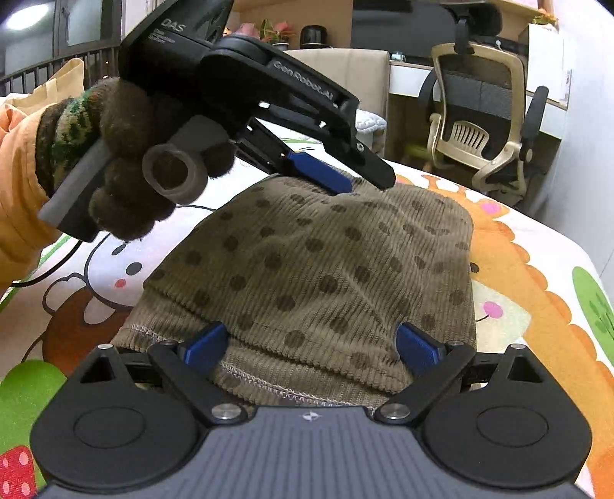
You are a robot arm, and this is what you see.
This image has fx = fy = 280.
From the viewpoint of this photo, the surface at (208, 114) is 0.150 meters away.
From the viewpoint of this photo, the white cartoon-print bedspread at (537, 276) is 0.209 meters away.
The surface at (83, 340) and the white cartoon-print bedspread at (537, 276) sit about 0.385 meters from each other.
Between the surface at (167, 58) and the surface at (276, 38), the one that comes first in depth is the surface at (167, 58).
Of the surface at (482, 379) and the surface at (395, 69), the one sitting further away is the surface at (395, 69).
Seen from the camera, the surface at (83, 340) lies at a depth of 0.157 meters.
